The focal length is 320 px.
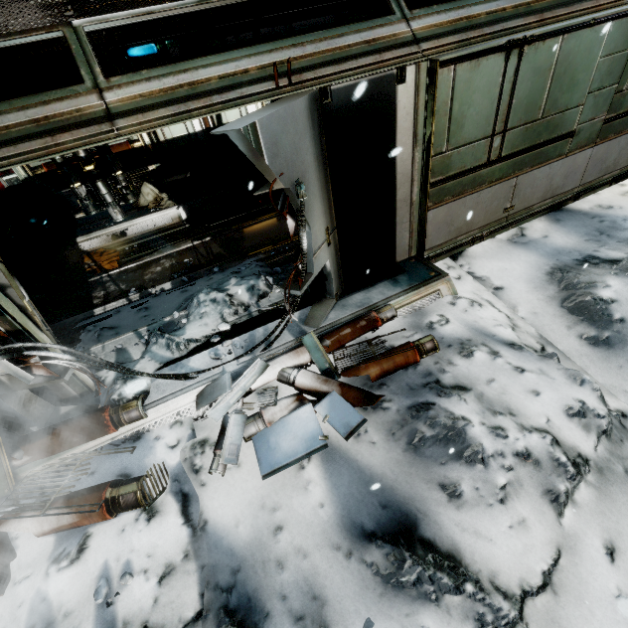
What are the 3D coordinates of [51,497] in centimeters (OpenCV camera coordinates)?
(-275, 192, 332)

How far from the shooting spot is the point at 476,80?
4.04 metres

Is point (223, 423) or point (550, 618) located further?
point (223, 423)

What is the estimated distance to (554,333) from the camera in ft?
14.8

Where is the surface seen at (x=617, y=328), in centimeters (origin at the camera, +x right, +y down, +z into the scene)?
(404, 19, 424)

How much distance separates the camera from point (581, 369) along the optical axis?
4.17 m

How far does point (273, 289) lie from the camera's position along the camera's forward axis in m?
5.43

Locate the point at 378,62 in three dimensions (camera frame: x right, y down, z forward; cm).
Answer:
(75, -296, 375)

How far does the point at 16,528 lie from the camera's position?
3208 mm

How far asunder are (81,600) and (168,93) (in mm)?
4785

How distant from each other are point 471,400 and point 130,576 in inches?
142

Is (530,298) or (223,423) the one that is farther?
(530,298)

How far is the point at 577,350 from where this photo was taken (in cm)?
431

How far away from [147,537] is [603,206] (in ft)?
29.2

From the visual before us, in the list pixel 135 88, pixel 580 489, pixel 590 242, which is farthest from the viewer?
pixel 590 242

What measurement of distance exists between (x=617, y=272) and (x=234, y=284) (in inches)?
230

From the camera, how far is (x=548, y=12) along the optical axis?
14.2 ft

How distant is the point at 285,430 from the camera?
3.59m

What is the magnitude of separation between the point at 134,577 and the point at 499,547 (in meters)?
3.18

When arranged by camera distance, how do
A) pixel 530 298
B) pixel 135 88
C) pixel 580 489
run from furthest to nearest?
1. pixel 530 298
2. pixel 135 88
3. pixel 580 489

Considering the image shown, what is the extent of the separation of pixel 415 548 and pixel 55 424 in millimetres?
4206

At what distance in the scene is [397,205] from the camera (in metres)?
4.79

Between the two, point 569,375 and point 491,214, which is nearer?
point 569,375
